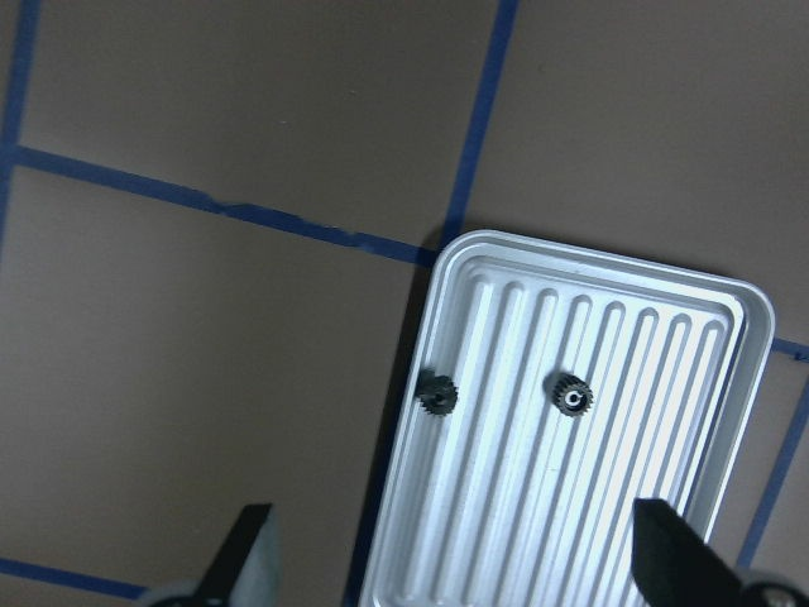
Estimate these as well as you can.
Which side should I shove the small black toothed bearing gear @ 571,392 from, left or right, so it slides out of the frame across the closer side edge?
Left
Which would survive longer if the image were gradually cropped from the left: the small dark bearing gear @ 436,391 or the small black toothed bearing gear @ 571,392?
The small black toothed bearing gear
